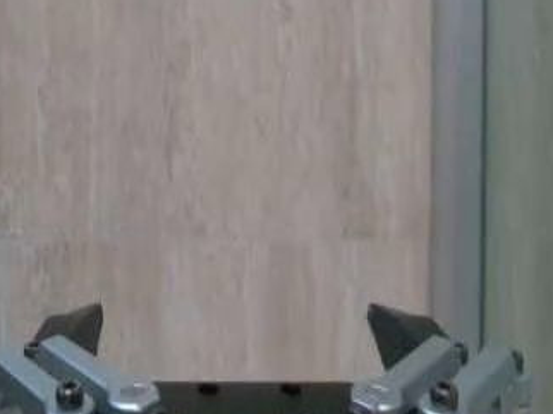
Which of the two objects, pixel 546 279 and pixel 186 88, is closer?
pixel 186 88

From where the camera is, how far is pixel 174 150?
0.51 meters

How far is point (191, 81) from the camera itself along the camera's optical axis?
1.677 ft

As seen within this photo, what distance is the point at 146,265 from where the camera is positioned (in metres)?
0.51

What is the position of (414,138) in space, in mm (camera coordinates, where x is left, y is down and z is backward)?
(-136, -53, -570)

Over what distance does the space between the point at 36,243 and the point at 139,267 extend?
0.313 ft

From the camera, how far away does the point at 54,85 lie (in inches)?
18.91

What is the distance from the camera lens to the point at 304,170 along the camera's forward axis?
54.4 cm

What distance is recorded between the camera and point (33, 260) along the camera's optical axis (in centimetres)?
48.5

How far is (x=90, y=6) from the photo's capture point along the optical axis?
483mm

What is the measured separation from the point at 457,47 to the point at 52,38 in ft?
1.25

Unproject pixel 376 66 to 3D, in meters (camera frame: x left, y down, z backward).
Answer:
(-0.098, -0.106, -0.556)

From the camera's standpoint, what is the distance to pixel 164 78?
0.51 meters

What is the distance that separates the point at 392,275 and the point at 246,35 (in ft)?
0.75

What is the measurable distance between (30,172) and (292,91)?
25.4cm

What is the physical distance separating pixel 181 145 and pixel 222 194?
5.3 centimetres

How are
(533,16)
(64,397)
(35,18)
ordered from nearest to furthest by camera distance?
(64,397) → (35,18) → (533,16)

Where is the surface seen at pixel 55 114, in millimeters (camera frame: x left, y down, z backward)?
(202, -64, -482)

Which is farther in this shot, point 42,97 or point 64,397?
point 42,97

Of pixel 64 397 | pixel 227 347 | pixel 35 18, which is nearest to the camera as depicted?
pixel 64 397

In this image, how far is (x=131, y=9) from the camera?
493 mm

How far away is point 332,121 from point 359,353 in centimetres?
17.3

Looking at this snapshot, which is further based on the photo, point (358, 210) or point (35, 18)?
point (358, 210)
